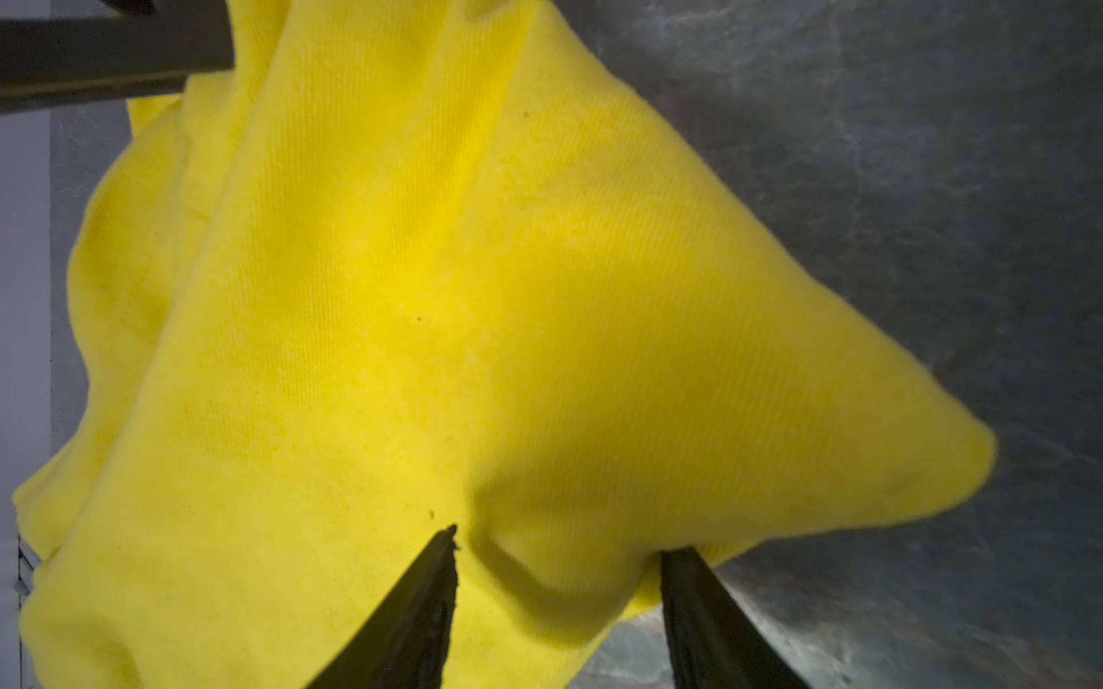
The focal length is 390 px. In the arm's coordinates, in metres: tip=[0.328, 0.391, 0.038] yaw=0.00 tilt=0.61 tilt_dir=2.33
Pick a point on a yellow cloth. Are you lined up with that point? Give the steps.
Yellow cloth: at (431, 300)
Spot straight below the gripper: (553, 558)
Error right in the picture ≈ -0.033 m
Error up in the picture ≈ 0.059 m
Picture right, in the arm's axes = (cos(yaw), sin(yaw)) = (cos(0.00), sin(0.00)) = (1.000, 0.000)
Picture up, in the arm's axes = (-sin(yaw), cos(yaw)) = (0.000, 1.000)
Move = error right × picture right + error up × picture up = -0.033 × (1.000, 0.000) + 0.059 × (0.000, 1.000) = (-0.033, 0.059) m
New position = tip + move = (0.328, 0.391) + (-0.033, 0.059) = (0.295, 0.450) m
Length of the move = √((-0.033)² + 0.059²) = 0.068 m
Lined up (within 0.02 m)? 0.068 ≥ 0.02, so no
